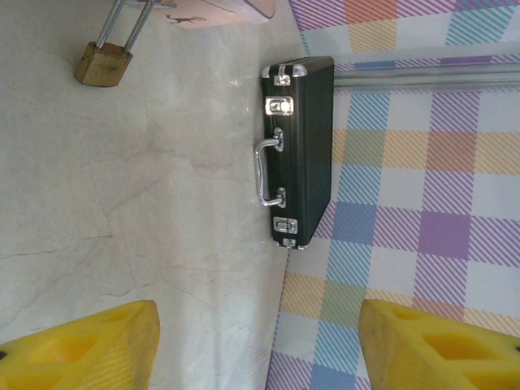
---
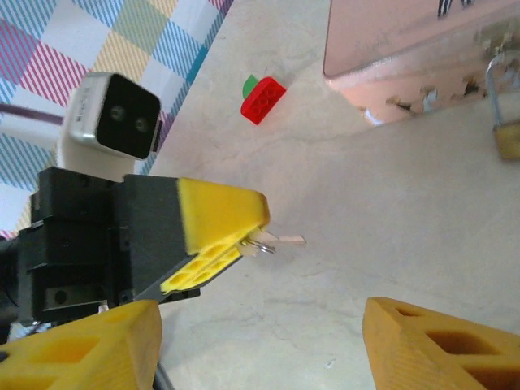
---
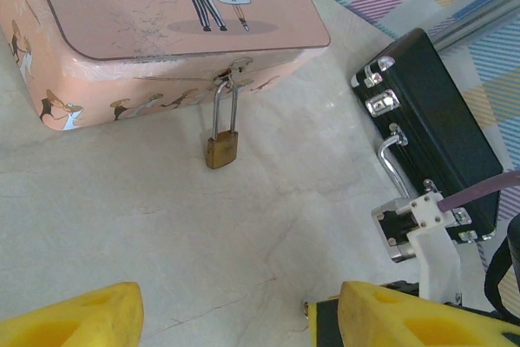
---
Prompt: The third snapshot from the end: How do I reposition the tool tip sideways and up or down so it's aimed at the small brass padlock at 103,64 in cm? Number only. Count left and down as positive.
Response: (9.5, -6.0)

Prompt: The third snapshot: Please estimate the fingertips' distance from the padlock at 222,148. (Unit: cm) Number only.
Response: 19.8

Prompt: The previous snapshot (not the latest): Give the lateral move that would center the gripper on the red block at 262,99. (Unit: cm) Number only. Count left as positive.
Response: -0.5

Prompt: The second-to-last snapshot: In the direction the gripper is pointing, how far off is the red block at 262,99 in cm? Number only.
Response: 38.3

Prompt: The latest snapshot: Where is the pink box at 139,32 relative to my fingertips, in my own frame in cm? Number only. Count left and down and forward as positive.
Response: (5.5, -5.9, 13.5)

